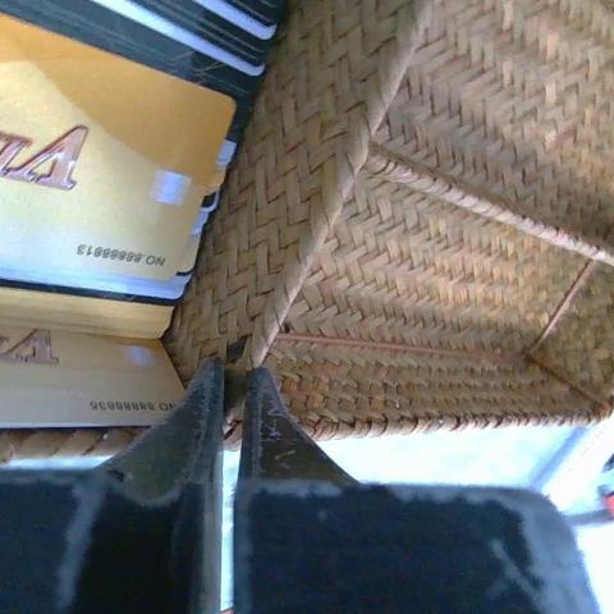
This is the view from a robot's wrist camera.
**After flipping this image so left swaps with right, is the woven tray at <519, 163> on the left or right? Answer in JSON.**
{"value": "left"}

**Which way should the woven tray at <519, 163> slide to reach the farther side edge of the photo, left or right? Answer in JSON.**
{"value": "left"}

